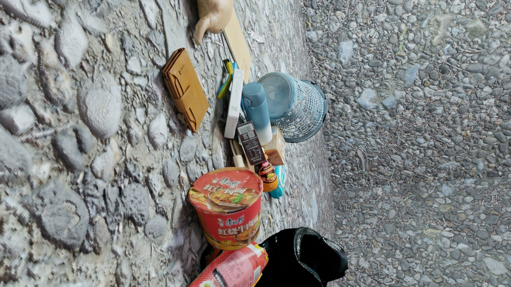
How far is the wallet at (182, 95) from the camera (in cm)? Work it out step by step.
Edges: (170, 56), (200, 125)
Real span across the view: about 14.1 cm
Span in pixels = sqrt((200 - 170)^2 + (125 - 56)^2) = 75 px
Focal length: about 370 px
Depth = focal length * real span / span in pixels = 370 * 14.1 / 75 = 69.6 cm
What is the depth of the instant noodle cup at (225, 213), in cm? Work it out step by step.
Edges: (225, 167), (225, 250)
Real span across the view: about 15.7 cm
Span in pixels = 250 - 167 = 83 px
Depth = focal length * real span / span in pixels = 370 * 15.7 / 83 = 70.0 cm
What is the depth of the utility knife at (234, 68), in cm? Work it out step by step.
Edges: (236, 62), (244, 114)
Real span across the view: about 15.0 cm
Span in pixels = sqrt((244 - 236)^2 + (114 - 62)^2) = 53 px
Depth = focal length * real span / span in pixels = 370 * 15.0 / 53 = 104.7 cm
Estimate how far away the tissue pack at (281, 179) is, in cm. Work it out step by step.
Edges: (281, 165), (275, 198)
Real span across the view: about 11.5 cm
Span in pixels = sqrt((281 - 275)^2 + (198 - 165)^2) = 34 px
Depth = focal length * real span / span in pixels = 370 * 11.5 / 34 = 125.1 cm
